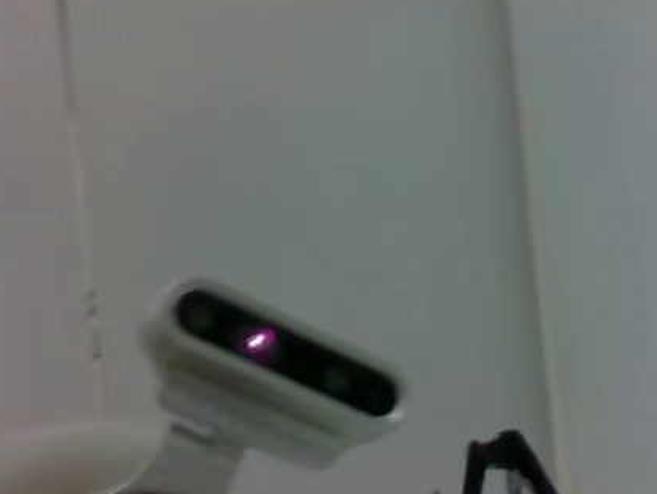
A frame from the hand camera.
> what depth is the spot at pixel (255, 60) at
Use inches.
around 25.0 in
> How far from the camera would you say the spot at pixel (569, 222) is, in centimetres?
around 63.7 cm
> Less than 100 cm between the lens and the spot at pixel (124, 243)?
yes
